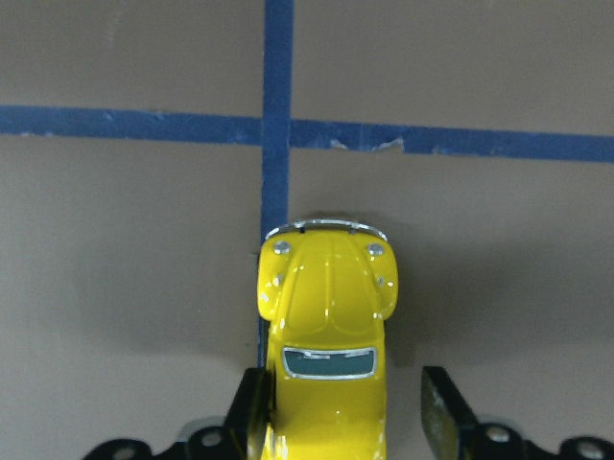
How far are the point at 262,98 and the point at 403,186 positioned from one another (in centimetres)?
6.1

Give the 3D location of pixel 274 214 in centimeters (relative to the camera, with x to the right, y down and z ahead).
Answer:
(-1.3, -0.6, 16.4)

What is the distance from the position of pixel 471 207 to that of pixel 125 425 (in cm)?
15.9

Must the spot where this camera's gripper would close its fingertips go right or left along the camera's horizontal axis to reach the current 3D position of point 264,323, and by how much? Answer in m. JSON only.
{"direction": "left", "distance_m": 0.030}

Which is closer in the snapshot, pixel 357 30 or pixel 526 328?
pixel 357 30

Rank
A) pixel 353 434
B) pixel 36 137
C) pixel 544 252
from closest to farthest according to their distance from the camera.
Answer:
pixel 353 434 → pixel 36 137 → pixel 544 252

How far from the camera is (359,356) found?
13.2cm

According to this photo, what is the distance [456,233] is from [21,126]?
6.36 inches

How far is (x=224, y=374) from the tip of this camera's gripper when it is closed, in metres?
0.048

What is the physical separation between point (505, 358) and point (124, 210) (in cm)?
15.9

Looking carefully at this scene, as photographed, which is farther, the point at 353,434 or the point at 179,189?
the point at 179,189

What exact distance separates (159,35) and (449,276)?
13.7cm

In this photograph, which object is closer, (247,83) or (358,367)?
(358,367)

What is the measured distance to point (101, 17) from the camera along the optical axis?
15.0 cm

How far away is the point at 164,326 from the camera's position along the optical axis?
16.8 cm

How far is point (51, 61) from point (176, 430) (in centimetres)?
14.4

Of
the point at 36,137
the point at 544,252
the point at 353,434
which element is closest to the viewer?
the point at 353,434

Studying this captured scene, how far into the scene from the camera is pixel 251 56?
15.5 centimetres

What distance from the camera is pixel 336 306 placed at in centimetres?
13.3

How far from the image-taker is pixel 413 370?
7.02 inches

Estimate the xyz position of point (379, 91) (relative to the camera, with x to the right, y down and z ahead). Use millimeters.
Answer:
(25, -50, 160)

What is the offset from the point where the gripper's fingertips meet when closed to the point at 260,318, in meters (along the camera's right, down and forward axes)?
(-0.031, -0.024, 0.009)

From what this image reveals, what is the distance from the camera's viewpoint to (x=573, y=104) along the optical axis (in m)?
0.166

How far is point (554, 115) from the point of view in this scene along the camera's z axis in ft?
0.544

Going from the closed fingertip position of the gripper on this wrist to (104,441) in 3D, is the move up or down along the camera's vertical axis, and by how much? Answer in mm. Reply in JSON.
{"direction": "down", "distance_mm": 25}

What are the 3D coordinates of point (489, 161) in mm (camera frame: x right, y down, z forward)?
(67, -26, 167)

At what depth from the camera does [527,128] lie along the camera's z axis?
16.6 centimetres
